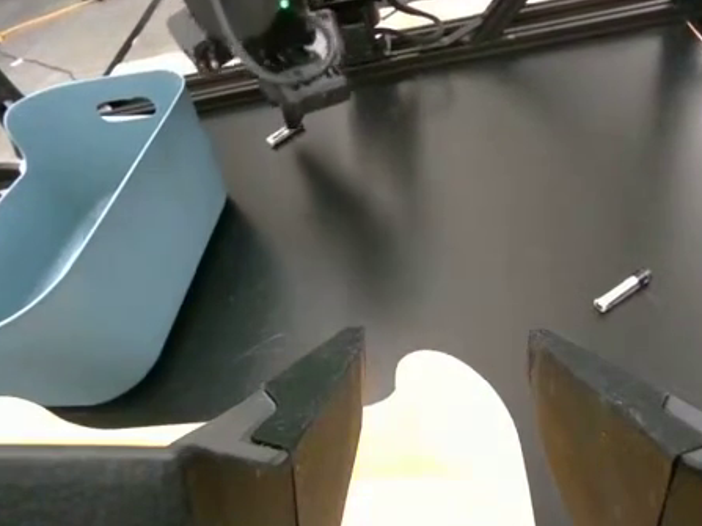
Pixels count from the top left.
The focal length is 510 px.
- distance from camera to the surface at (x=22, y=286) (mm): 486
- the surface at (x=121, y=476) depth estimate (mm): 37
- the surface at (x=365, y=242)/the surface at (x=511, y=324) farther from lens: surface at (x=365, y=242)
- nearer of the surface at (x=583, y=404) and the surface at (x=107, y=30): surface at (x=583, y=404)
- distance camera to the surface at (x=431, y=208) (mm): 430
